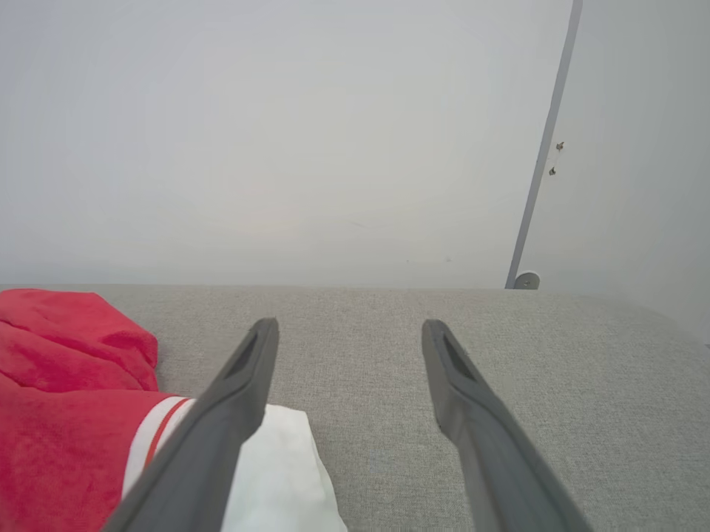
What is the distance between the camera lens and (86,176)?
529 millimetres

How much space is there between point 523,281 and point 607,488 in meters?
0.478

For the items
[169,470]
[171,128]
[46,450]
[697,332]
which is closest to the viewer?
[169,470]

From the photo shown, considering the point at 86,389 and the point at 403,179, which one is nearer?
the point at 86,389

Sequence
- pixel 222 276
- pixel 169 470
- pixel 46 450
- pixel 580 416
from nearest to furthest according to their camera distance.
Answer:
pixel 169 470, pixel 46 450, pixel 580 416, pixel 222 276

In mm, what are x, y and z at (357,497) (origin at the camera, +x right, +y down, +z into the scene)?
(2, 141, 220)

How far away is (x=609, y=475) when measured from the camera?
0.234 metres

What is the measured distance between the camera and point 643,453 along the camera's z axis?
247 mm

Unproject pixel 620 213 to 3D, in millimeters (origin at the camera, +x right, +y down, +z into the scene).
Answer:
(435, -85, 600)

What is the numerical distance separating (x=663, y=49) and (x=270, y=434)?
65.9cm

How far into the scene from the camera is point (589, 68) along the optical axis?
1.614 ft

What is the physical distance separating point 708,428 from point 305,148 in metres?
0.497

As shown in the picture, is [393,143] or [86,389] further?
[393,143]

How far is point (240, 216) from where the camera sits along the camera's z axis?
21.97 inches

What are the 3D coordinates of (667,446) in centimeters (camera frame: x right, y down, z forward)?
(21.9, 12.7, 25.3)

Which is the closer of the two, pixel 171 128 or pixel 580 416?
pixel 580 416

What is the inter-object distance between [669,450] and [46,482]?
0.393 meters

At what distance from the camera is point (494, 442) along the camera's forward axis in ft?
0.219

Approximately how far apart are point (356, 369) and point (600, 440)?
182 millimetres

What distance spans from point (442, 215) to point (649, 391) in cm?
32.8

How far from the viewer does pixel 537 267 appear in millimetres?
656

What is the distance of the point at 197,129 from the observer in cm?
49.4

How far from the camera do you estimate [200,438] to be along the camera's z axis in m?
0.072
